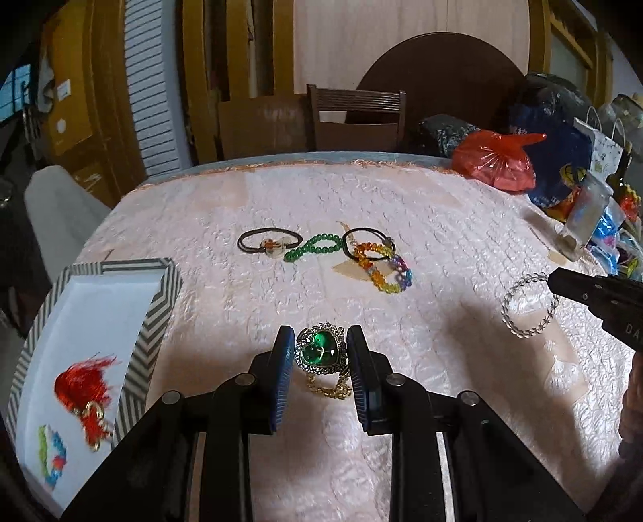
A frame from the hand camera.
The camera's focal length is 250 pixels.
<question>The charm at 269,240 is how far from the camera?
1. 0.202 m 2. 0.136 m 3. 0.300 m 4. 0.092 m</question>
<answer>3</answer>
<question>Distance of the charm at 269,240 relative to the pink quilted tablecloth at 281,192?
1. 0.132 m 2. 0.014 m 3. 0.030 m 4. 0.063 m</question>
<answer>1</answer>
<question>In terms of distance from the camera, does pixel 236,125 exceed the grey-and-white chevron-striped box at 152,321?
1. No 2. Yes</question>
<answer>2</answer>
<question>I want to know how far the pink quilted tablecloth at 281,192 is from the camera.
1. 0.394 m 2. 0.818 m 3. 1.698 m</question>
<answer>1</answer>
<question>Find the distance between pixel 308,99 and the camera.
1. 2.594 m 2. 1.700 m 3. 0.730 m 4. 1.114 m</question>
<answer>3</answer>
